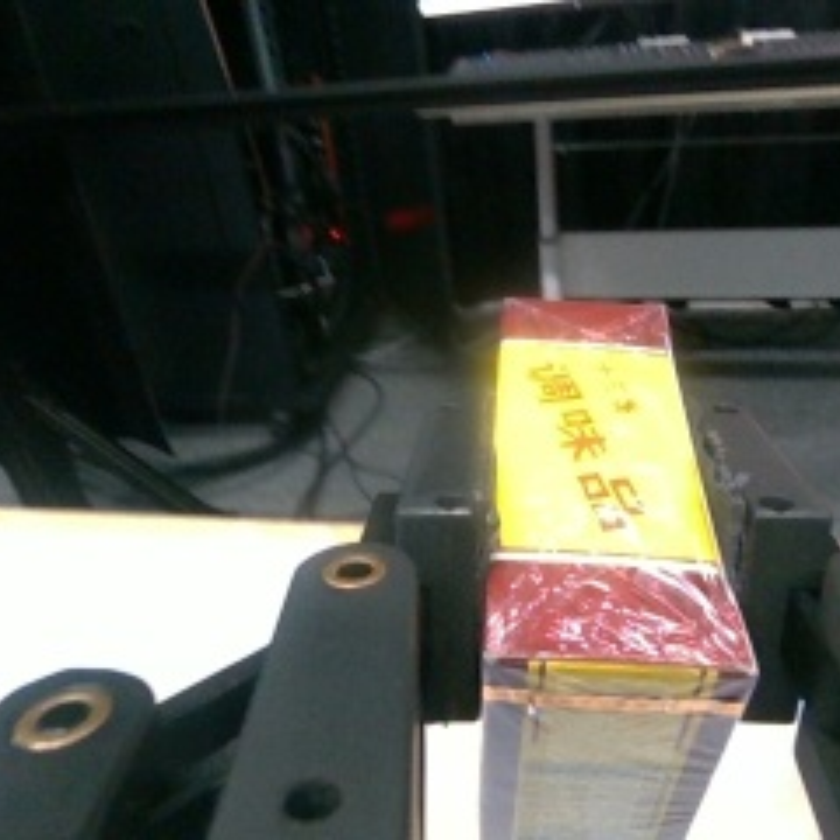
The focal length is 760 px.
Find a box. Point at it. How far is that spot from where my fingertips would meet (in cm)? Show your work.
Where the fingertips would meet: at (562, 463), depth ~ 11.2 cm
Box: at (621, 663), depth ~ 6.0 cm
Forward = object depth - fingertip depth = 6.0 - 11.2 = -5.2 cm
Right of the fingertips ~ 0.1 cm
Down from the fingertips ~ 1.3 cm
Distance = sqrt(forward**2 + right**2 + down**2) = sqrt((-5.2)**2 + 0.1**2 + 1.3**2) = 5.4 cm
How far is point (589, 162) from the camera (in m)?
1.749
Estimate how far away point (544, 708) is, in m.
0.064
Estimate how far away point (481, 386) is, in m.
1.984
